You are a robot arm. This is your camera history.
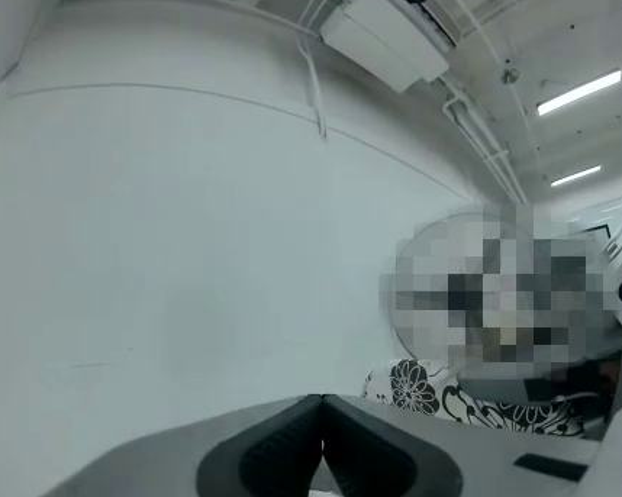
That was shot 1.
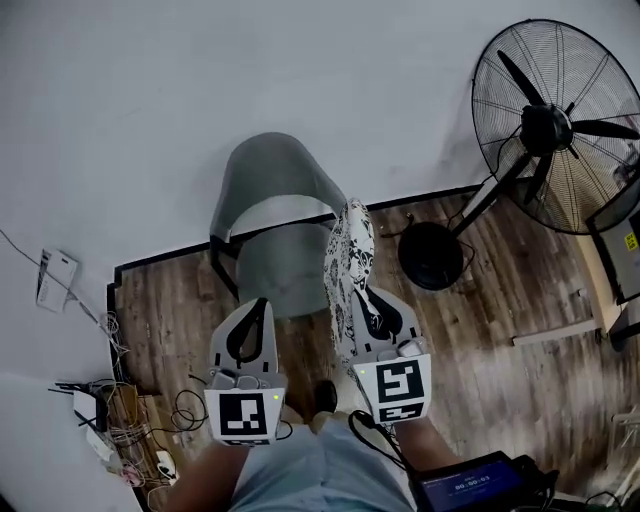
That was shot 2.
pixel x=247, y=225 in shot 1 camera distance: 32 inches
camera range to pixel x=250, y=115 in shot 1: 38 inches
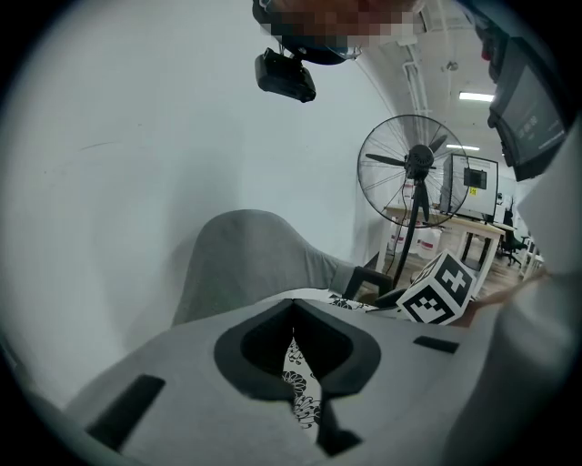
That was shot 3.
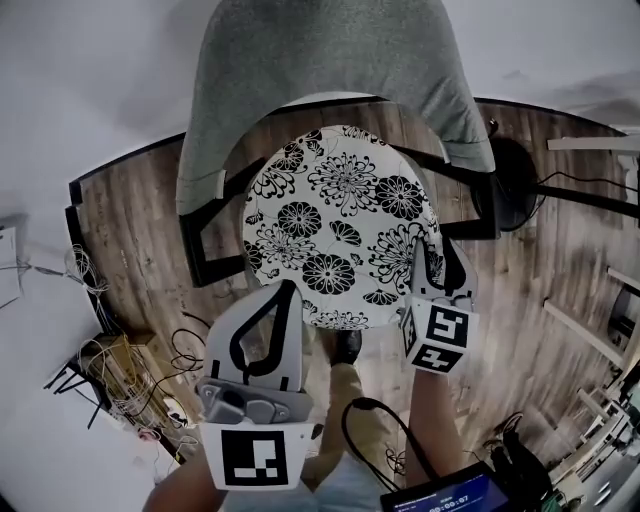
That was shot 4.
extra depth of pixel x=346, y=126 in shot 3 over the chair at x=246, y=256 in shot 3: 13 inches
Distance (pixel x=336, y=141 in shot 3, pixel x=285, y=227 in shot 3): 24 inches
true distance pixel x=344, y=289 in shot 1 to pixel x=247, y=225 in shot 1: 19 inches
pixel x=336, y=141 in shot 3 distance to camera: 26 inches
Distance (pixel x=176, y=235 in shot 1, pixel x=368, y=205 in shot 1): 38 inches
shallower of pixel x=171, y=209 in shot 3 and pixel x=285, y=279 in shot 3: pixel x=171, y=209 in shot 3
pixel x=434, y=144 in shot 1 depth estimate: 85 inches
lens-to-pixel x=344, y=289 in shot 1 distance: 37 inches
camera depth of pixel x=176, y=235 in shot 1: 26 inches
